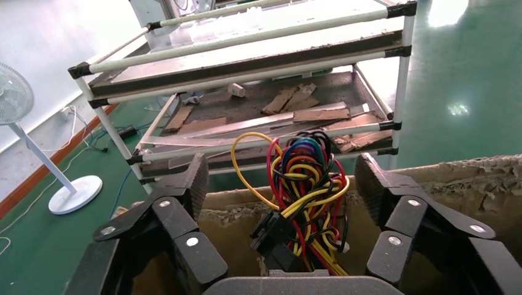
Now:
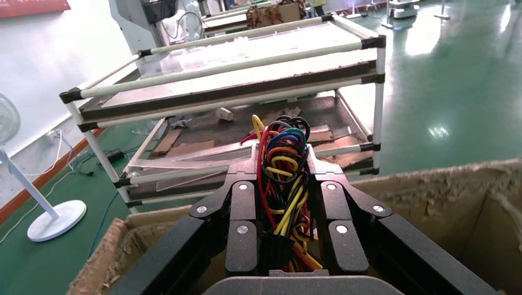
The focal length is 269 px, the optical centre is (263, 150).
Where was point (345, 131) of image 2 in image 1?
[362, 109]
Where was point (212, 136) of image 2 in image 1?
[224, 113]
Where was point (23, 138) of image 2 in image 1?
[39, 114]
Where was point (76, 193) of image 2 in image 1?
[92, 169]
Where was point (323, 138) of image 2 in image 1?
[339, 116]
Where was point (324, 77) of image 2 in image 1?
[344, 50]
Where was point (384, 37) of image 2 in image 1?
[414, 3]
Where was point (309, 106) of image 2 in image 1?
[325, 81]
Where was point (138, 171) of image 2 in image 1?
[151, 148]
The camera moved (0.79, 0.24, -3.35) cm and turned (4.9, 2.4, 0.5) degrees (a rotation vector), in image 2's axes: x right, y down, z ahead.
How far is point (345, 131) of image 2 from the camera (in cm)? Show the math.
Same point in image 1: (362, 109)
Lens distortion: small
Without the rotation = (362, 109) rotated by (-4.9, -2.4, -0.5) degrees = (348, 132)
Disparity in x = 348 - 345 = 3 px, too small to triangulate
Depth ≈ 128.0 cm
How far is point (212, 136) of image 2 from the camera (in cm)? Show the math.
Same point in image 1: (224, 113)
Lens distortion: small
Without the rotation = (224, 113) rotated by (-4.9, -2.4, -0.5) degrees = (213, 136)
Disparity in x = 213 - 212 = 1 px, too small to triangulate
Depth ≈ 148.8 cm
